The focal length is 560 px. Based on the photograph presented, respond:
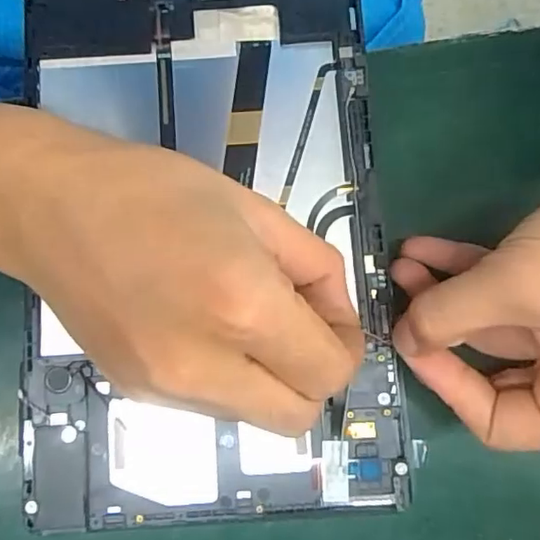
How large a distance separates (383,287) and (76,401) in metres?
0.13

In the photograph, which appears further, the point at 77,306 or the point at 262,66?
the point at 262,66

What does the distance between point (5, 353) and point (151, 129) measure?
0.12 meters

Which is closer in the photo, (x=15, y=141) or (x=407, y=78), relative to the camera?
(x=15, y=141)

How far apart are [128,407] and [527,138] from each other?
0.22 metres

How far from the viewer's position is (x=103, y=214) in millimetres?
162

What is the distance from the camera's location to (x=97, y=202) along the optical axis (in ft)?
0.54

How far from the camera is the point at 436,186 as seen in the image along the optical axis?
10.58 inches

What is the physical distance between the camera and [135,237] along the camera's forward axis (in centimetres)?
15.9

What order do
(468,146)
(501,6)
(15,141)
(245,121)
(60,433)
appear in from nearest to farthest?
(15,141) → (60,433) → (245,121) → (468,146) → (501,6)

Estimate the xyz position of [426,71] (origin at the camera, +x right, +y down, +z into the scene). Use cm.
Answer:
(7.7, -9.8, 27.8)

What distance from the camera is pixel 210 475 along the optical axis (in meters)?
0.22

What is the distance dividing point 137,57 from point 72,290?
0.12 m

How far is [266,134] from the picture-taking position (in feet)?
0.80

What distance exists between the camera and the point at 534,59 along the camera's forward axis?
28.6 centimetres

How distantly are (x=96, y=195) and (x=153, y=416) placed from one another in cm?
9.9

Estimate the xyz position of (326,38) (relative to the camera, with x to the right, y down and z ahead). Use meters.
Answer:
(0.025, -0.104, 0.249)

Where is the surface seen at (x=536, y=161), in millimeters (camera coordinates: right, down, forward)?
(127, -52, 274)

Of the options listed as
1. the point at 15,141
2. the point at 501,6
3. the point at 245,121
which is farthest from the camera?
the point at 501,6

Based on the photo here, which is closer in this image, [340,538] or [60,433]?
[60,433]

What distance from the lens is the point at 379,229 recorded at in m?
0.24

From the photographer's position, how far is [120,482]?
216 millimetres

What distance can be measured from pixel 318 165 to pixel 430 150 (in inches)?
2.54
